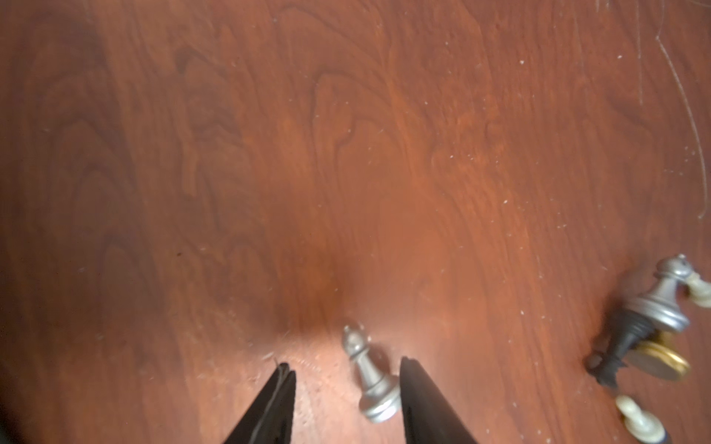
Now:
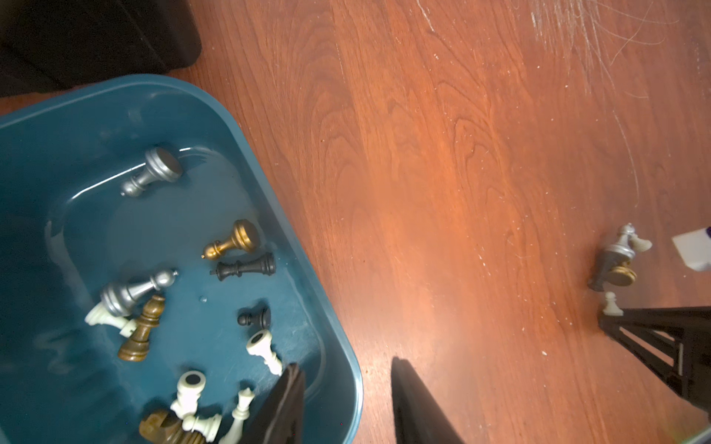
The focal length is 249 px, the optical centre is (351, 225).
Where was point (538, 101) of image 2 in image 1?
[492, 27]
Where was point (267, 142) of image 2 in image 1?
out of view
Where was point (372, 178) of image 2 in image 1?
[144, 194]
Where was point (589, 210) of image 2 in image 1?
[596, 230]
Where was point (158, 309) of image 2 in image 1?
out of view
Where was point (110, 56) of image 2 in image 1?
out of view
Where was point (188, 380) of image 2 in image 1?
out of view
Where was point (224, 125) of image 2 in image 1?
out of view
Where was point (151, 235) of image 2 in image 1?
out of view
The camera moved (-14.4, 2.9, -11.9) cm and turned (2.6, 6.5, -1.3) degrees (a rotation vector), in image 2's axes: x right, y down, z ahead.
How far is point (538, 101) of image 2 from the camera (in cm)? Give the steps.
Match in image 1: (492, 27)
Lens distortion: small, but non-square pixels can throw off triangulation
Depth ≈ 28.3 cm
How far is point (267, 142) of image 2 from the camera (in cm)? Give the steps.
Match in image 1: out of view, so can't triangulate
Depth ≈ 22.0 cm
